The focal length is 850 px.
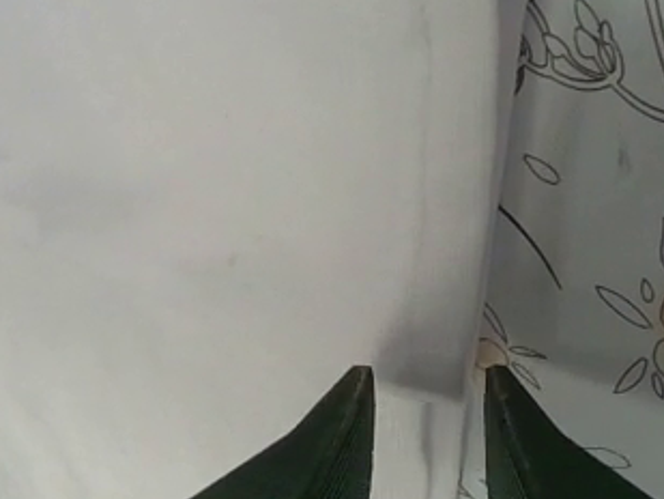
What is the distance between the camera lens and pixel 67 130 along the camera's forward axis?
0.644 ft

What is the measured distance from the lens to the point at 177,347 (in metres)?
0.214

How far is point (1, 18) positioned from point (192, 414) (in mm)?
104

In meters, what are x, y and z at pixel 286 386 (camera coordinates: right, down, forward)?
(-0.010, 0.032, 0.198)

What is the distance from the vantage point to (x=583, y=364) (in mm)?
149

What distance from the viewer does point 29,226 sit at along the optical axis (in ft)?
0.733

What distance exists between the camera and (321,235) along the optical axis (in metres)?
0.170

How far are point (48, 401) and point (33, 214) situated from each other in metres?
0.068

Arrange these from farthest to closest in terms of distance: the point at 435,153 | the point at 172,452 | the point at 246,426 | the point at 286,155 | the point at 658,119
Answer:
the point at 172,452 → the point at 246,426 → the point at 286,155 → the point at 435,153 → the point at 658,119

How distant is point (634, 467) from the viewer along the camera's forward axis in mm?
153

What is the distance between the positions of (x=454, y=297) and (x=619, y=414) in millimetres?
37

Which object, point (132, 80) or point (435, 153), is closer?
point (435, 153)

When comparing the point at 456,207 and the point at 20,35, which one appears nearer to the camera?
the point at 456,207

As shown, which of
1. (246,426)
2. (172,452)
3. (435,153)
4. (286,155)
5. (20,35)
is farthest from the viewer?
(172,452)

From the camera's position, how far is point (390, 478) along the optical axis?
19.2 centimetres

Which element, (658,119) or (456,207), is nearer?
(658,119)

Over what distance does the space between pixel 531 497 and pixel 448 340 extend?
3.10 inches

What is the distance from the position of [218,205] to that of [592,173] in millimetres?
83

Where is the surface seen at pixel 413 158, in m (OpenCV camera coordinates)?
(0.014, -0.016, 0.148)

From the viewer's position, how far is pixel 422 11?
132mm

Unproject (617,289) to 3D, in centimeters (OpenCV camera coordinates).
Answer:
(4.8, 0.7, 13.8)

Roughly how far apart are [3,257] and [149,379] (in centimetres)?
5.2

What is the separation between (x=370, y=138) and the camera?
0.496ft
